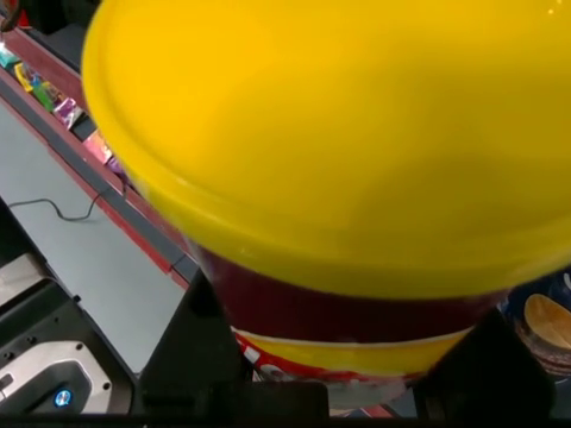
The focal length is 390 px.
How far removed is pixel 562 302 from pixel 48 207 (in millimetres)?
1654

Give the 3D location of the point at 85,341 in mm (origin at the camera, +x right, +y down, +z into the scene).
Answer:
(-228, 146, 448)

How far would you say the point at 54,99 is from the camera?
1072mm

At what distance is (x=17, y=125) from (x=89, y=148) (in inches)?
39.08

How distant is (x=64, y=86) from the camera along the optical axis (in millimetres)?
502

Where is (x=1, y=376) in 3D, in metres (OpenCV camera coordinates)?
(-0.306, 0.176, 0.427)

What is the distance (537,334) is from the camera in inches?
7.52

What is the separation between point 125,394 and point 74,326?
107mm

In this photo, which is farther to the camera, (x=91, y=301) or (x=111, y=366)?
(x=91, y=301)

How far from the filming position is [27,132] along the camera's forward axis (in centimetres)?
166.8

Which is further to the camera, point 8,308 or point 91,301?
point 91,301

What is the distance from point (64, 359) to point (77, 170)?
3.959 ft

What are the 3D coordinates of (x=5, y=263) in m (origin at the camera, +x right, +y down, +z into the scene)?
(-0.341, 0.060, 0.481)

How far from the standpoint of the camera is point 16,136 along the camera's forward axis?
1668mm

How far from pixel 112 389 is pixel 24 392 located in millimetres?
95

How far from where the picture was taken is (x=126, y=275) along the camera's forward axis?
129.8 cm

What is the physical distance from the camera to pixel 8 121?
171.4cm

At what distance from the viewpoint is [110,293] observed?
127.9cm

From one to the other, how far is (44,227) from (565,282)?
5.289 feet

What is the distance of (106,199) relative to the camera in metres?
1.382
